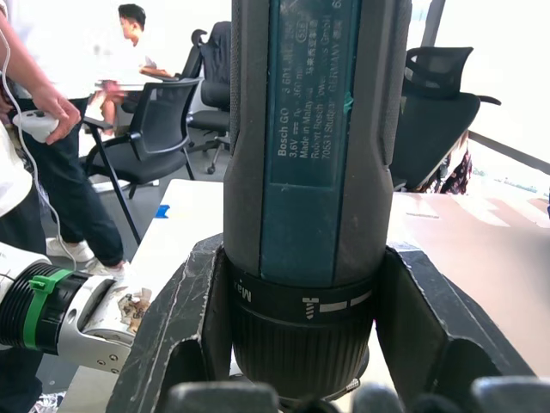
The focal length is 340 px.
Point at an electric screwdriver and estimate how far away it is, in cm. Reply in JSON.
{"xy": [318, 64], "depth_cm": 6.0}
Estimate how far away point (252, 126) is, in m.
0.064
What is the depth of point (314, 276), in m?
0.068
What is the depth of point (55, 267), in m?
0.244
